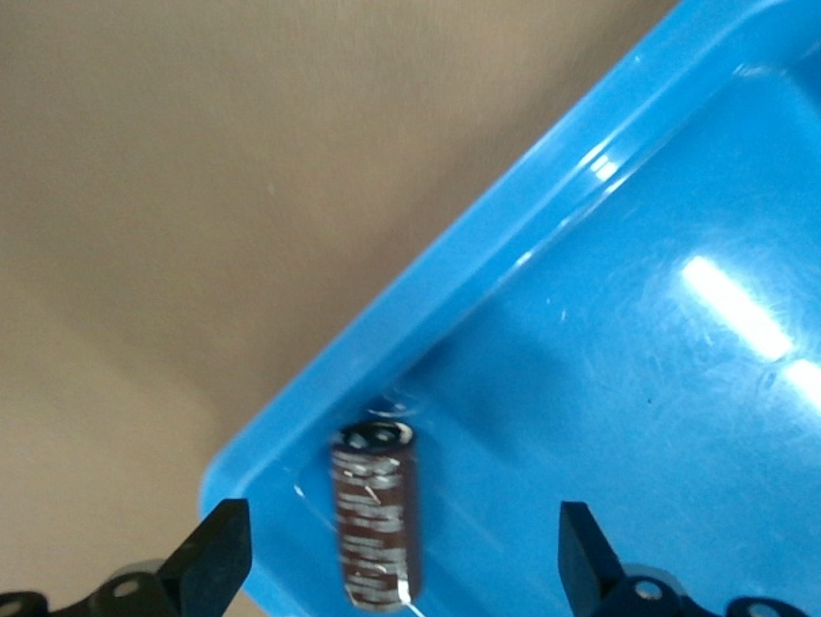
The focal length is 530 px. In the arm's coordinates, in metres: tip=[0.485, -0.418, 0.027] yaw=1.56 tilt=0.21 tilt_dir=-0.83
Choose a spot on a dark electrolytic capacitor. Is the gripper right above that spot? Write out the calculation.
Dark electrolytic capacitor: pixel (371, 453)
Where the gripper would land: (413, 506)
Error right in the picture: about -0.012 m
Error up in the picture: about 0.021 m
Picture right, in the arm's axes = (cos(yaw), sin(yaw)) = (cos(1.56), sin(1.56)) = (0.011, 1.000)
Picture up, in the arm's axes = (-sin(yaw), cos(yaw)) = (-1.000, 0.011)
Move = error right * picture right + error up * picture up = -0.012 * (0.011, 1.000) + 0.021 * (-1.000, 0.011) = (-0.021, -0.012) m
Goal = tip + move = (0.485, -0.418) + (-0.021, -0.012) = (0.464, -0.430) m
Length of the move = sqrt((-0.021)^2 + (-0.012)^2) = 0.024 m
Lined up (within 0.02 m)? 0.024 >= 0.02, so no
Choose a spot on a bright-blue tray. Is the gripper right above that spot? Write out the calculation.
Bright-blue tray: pixel (630, 338)
Where the gripper would land: (413, 506)
Error right in the picture: about 0.070 m
Error up in the picture: about 0.055 m
Picture right, in the arm's axes = (cos(yaw), sin(yaw)) = (cos(1.56), sin(1.56)) = (0.011, 1.000)
Picture up, in the arm's axes = (-sin(yaw), cos(yaw)) = (-1.000, 0.011)
Move = error right * picture right + error up * picture up = 0.070 * (0.011, 1.000) + 0.055 * (-1.000, 0.011) = (-0.054, 0.071) m
Goal = tip + move = (0.485, -0.418) + (-0.054, 0.071) = (0.431, -0.347) m
Length of the move = sqrt((-0.054)^2 + 0.071^2) = 0.089 m
Lined up (within 0.02 m)? 0.089 >= 0.02, so no
